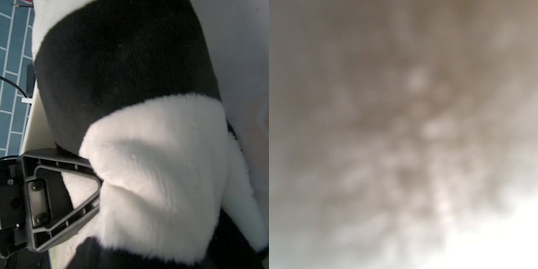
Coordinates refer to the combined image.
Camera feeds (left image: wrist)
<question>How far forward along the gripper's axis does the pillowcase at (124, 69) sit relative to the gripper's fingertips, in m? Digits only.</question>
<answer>0.007</answer>
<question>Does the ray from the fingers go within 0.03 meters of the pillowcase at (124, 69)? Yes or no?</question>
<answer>no</answer>
